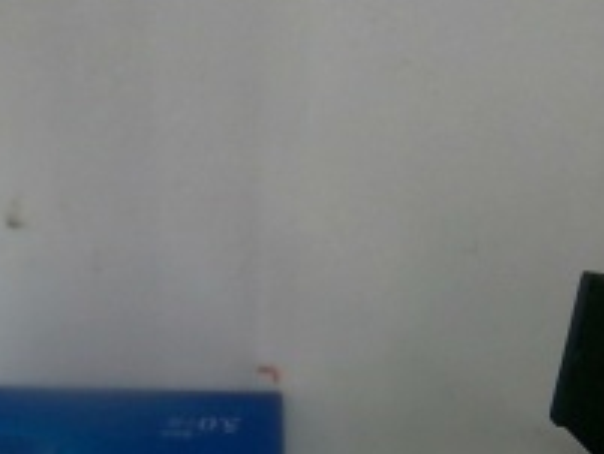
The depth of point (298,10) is 254mm.
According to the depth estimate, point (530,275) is 291mm from the camera.
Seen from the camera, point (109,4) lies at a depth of 249mm.
